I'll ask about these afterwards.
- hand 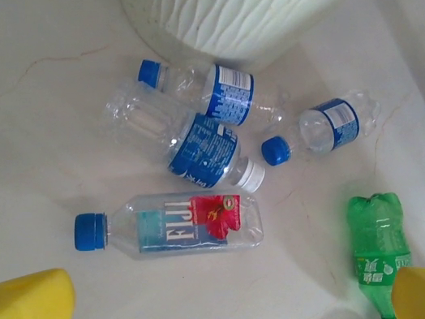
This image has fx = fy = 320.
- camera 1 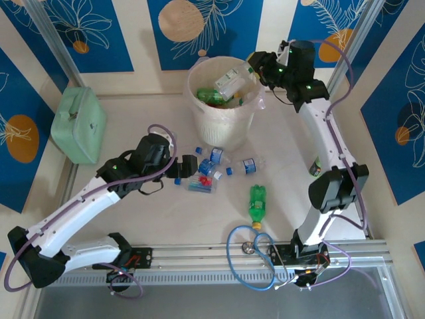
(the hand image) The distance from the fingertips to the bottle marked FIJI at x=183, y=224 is 18.2 cm.
